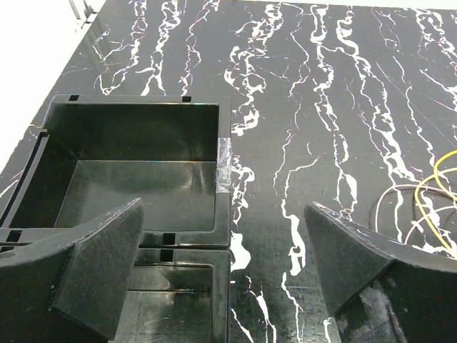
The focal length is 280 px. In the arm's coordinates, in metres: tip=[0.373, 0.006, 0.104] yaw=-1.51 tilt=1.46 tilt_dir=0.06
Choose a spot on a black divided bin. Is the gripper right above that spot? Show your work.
Black divided bin: pixel (107, 151)
Spot straight below the gripper: (226, 222)
Error right in the image ≈ -0.116 m
Error up in the image ≈ 0.098 m
Image right, in the arm's axes = (cos(yaw), sin(yaw)) = (cos(-1.51), sin(-1.51)) = (0.061, -0.998)
Image up, in the arm's axes = (-sin(yaw), cos(yaw)) = (0.998, 0.061)
Move = error right · image right + error up · image up = -0.116 · (0.061, -0.998) + 0.098 · (0.998, 0.061) = (0.091, 0.122) m
New position = tip + move = (0.373, 0.006) + (0.091, 0.122) = (0.464, 0.128) m
Length of the move = √(0.091² + 0.122²) = 0.152 m
Lined up (within 0.02 m)? 0.152 ≥ 0.02, so no
